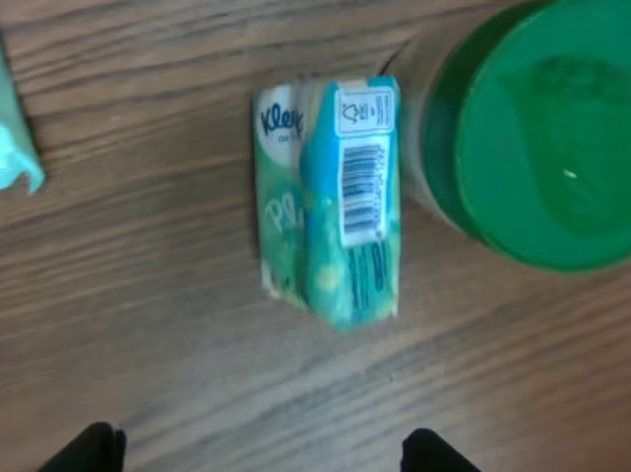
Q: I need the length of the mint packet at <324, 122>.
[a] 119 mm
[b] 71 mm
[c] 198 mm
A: [b] 71 mm
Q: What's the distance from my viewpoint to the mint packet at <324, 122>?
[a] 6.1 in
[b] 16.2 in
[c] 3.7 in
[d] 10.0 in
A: [a] 6.1 in
